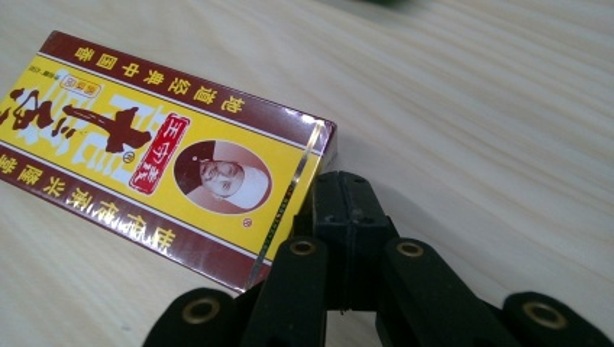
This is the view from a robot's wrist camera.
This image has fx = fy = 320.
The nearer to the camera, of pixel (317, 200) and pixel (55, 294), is pixel (317, 200).
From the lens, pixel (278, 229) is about 0.101 m away.
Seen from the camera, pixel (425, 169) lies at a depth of 0.118 m.
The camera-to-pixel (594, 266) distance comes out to 0.103 m.
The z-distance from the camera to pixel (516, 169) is 0.114 m.
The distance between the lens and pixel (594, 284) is 0.101 m.
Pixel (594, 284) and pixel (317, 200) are 0.097 m apart.
